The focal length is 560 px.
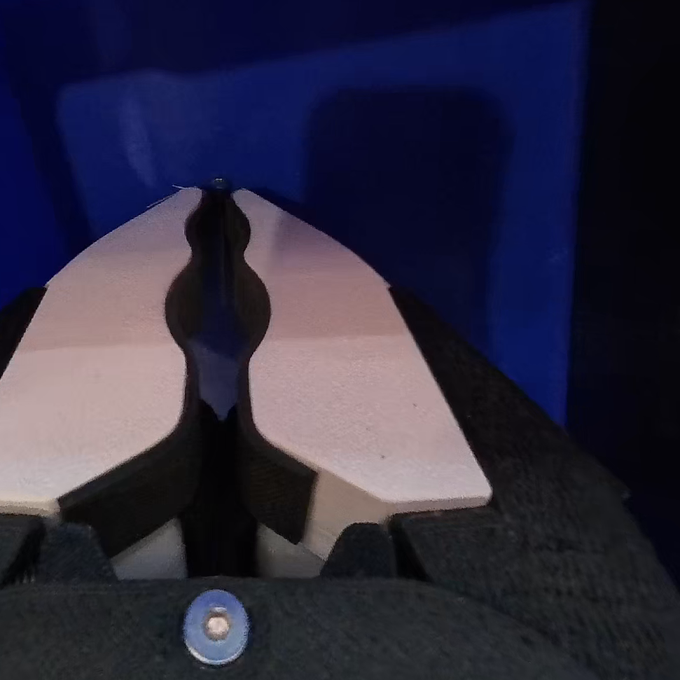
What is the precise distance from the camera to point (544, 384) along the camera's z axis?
0.182 meters

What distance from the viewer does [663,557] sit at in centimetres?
15.5

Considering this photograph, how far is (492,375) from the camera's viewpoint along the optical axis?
0.284ft

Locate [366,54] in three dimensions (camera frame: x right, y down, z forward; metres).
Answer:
(0.006, -0.065, 0.123)

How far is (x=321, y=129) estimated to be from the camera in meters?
0.131

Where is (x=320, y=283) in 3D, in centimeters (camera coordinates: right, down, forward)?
(-0.4, -1.0, 9.7)

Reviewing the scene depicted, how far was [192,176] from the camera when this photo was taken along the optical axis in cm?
13.3

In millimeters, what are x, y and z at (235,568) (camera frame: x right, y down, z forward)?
(-21, 42, 115)

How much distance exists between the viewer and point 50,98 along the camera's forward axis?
0.379 feet

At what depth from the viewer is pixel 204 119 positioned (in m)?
0.125

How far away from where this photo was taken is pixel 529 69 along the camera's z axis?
0.131m

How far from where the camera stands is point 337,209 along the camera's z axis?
144 millimetres
